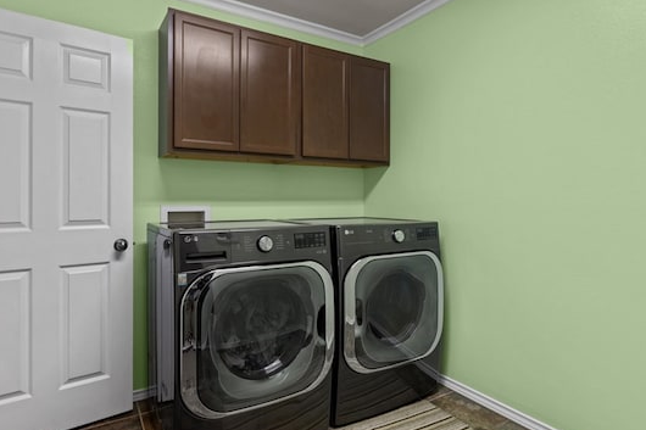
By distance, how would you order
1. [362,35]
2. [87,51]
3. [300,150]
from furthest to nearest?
[362,35] > [300,150] > [87,51]

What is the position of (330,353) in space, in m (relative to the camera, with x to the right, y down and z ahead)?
(0.04, 0.66, 1.85)

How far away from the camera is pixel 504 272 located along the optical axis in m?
2.05

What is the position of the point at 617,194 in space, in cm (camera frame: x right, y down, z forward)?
(122, -9, 160)

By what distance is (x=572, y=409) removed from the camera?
1790 mm

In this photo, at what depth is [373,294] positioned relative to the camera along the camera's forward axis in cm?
202

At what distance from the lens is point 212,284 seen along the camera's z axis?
1.55m

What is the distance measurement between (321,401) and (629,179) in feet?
5.38

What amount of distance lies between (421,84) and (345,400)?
75.8 inches

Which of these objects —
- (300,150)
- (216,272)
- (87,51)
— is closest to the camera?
(216,272)

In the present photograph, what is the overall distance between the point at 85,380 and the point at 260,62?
192cm

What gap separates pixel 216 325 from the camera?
1.58 metres

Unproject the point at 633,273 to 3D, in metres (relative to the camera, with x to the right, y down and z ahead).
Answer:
(1.25, 0.23, 1.58)

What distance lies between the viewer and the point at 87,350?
76.5 inches

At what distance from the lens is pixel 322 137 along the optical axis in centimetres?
244

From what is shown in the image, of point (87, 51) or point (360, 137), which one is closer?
point (87, 51)

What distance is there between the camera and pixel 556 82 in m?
1.78

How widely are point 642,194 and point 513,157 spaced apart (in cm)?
57

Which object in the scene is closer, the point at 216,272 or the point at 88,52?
the point at 216,272

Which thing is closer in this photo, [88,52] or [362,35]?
[88,52]

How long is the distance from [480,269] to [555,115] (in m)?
0.88

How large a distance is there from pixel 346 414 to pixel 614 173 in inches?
64.4

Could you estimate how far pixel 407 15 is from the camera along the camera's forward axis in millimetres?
2526
